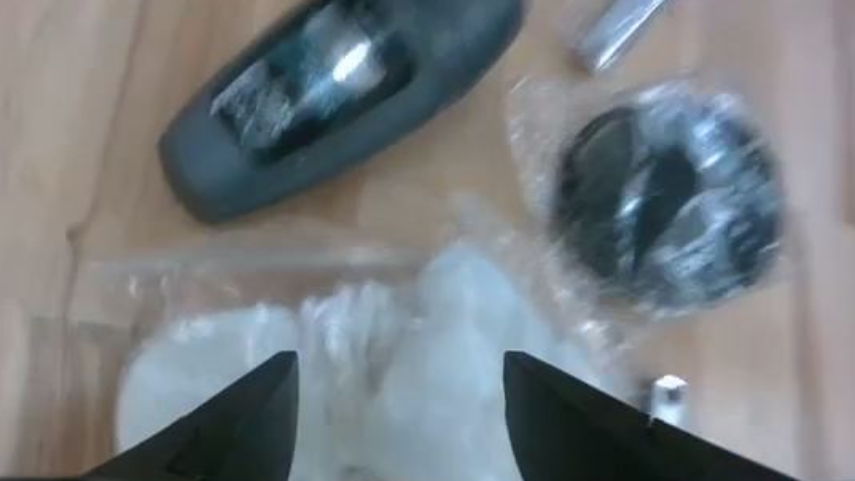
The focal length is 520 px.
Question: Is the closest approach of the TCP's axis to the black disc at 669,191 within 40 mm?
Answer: nope

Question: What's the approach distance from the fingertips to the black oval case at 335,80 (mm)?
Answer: 46

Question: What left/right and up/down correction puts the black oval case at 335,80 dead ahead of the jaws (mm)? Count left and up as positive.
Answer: (+17, +59)

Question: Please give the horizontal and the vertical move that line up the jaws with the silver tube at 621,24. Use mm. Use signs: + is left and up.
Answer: (-92, +83)

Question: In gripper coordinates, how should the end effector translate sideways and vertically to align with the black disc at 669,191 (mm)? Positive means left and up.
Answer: (-97, +25)

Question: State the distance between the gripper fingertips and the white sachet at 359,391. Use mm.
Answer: 30

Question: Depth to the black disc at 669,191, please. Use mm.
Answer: 178

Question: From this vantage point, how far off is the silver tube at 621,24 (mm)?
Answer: 202

